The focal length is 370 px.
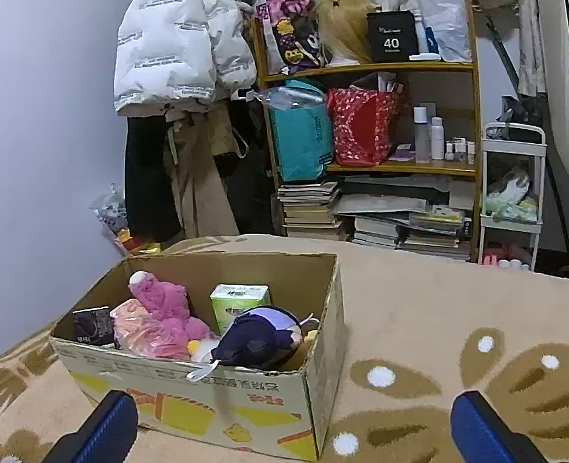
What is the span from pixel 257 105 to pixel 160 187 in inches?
18.94

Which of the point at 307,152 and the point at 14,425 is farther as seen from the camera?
the point at 307,152

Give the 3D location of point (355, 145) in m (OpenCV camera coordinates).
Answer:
(0.221, -0.276, 1.150)

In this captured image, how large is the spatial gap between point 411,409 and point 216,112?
118.5 cm

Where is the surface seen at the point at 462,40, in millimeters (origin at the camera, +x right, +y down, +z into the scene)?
(494, -567, 886)

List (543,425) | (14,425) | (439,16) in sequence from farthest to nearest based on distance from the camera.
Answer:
(439,16), (14,425), (543,425)

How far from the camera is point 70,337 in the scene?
0.306m

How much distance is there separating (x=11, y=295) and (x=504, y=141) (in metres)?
1.625

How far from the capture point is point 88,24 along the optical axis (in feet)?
3.810

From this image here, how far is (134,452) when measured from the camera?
0.910 feet

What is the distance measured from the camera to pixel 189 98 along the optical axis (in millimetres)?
980

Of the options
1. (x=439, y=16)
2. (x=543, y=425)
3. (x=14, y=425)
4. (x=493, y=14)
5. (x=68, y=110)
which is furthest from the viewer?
(x=68, y=110)

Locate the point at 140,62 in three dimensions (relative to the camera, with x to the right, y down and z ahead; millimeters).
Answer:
(-398, -484, 921)

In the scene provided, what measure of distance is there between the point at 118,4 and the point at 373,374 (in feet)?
5.379

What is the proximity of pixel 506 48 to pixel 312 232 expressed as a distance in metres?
0.972

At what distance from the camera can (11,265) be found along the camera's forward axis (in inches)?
40.30

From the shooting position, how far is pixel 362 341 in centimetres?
38.5

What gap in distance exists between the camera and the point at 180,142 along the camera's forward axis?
47.52 inches

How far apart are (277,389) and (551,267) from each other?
52.46 inches

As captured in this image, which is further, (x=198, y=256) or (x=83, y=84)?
(x=83, y=84)

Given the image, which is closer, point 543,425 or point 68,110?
point 543,425

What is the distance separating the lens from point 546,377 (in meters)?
0.277

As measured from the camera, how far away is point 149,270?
39.4 cm
